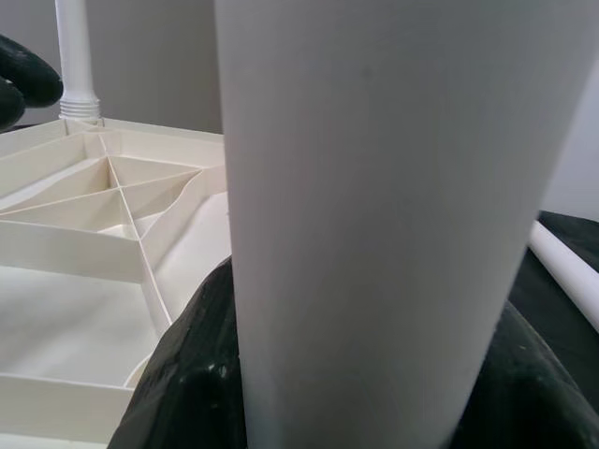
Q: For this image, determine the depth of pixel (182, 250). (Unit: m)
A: 0.306
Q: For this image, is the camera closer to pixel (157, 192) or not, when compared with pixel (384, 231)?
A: No.
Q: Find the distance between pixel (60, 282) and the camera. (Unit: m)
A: 0.242
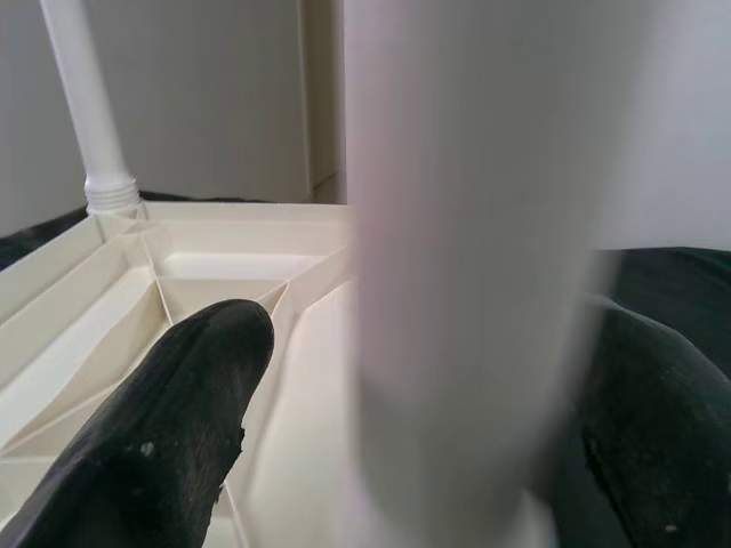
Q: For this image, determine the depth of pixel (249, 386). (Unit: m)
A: 0.086
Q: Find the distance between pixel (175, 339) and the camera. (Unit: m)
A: 0.073
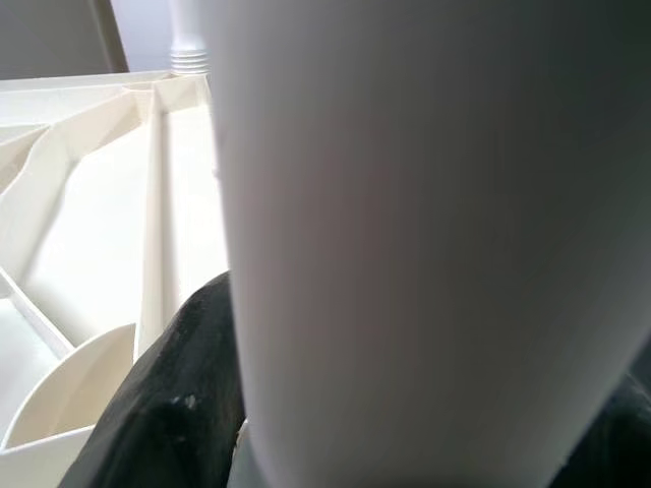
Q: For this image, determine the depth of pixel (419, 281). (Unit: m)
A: 0.051
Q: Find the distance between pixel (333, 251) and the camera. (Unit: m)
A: 0.050
